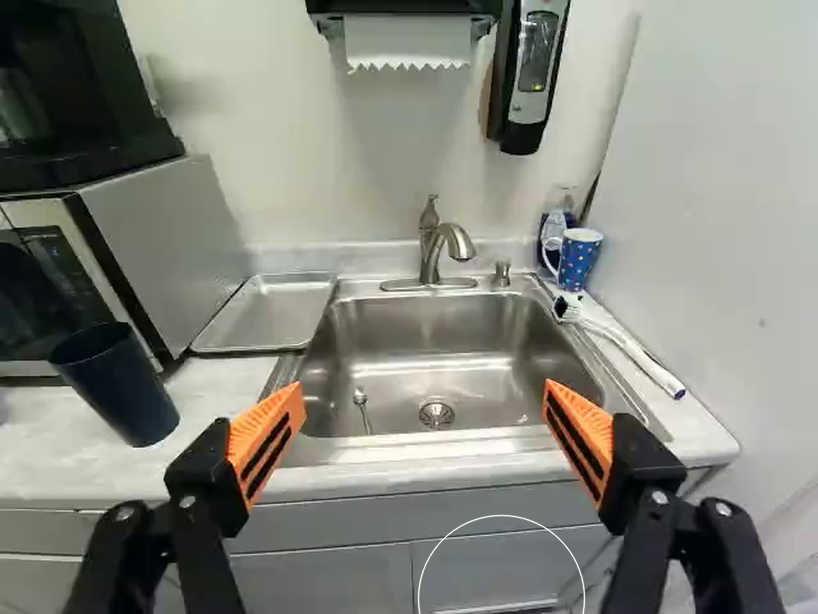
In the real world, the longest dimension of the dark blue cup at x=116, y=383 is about 7 inches.
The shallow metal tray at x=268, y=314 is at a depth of 28 inches.
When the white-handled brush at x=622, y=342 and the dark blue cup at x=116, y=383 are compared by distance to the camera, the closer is the dark blue cup.
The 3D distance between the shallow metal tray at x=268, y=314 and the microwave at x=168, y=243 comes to 9 inches.
